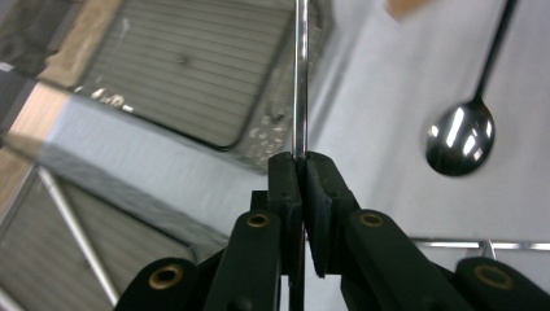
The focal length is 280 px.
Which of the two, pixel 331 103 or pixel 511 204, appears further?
pixel 331 103

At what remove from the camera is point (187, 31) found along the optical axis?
28.5 centimetres

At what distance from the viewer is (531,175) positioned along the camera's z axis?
17.5 cm

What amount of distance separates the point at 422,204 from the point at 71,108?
34.9cm

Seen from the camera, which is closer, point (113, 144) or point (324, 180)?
point (324, 180)

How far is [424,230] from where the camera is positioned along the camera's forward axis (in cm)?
18.3

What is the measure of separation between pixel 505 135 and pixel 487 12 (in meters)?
0.10

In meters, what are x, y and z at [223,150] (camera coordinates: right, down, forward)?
(-0.043, -0.004, 0.238)

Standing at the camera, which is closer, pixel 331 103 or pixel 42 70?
pixel 331 103

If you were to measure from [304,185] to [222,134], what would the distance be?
6.04 inches

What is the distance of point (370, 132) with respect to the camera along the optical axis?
8.25 inches

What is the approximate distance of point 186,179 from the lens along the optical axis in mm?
242

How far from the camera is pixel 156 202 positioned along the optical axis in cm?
24.2

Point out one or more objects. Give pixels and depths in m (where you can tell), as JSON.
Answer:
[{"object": "spoon", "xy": [459, 139], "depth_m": 0.183}, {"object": "metal chopstick", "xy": [298, 78]}]

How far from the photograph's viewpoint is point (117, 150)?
27.1cm

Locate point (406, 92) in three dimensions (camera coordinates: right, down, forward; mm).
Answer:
(99, -47, 210)

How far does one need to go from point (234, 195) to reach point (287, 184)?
0.483 ft

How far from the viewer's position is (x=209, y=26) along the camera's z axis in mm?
278
